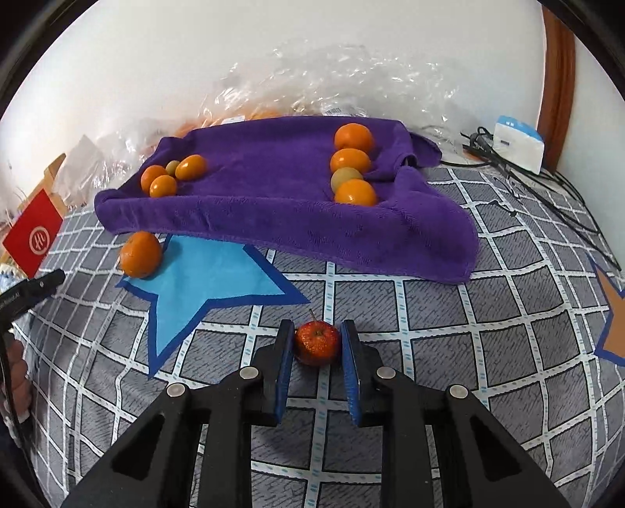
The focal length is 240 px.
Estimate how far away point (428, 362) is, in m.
0.11
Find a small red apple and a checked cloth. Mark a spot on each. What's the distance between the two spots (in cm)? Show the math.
Small red apple: at (316, 343), depth ≈ 10.5 cm
Checked cloth: at (430, 352), depth ≈ 11.1 cm
Gap in the image plane ≈ 6.0 cm
Depth gap = 11.1 - 10.5 = 0.6 cm
Distance = √(gap in the image plane² + depth gap²) = √(6.0² + 0.6²) = 6.0 cm
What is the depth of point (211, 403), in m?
0.07
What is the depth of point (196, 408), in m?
0.06
